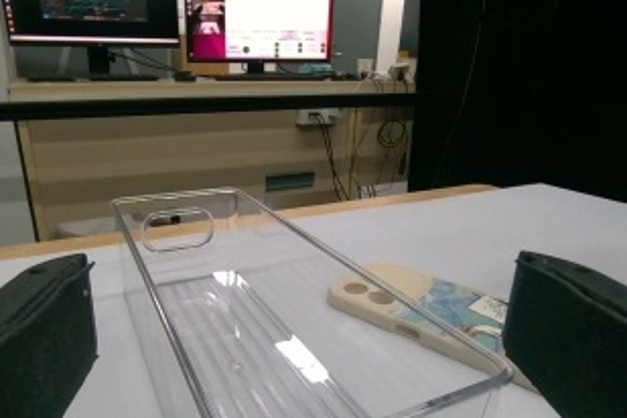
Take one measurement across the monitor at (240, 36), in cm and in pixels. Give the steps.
True span ≈ 60.8 cm
Endpoints: (187, 36), (329, 36)
Apparent span = 329 - 187 = 142 px
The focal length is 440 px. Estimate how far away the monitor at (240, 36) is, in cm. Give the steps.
Distance from the camera = focal length × true span / apparent span = 440 × 60.8 / 142 = 188.4 cm
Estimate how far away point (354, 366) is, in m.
0.23
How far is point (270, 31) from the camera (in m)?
1.80
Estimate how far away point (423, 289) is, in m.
0.33
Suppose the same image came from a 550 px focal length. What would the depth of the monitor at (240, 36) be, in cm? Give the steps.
Distance from the camera = focal length × true span / apparent span = 550 × 60.8 / 142 = 235.5 cm
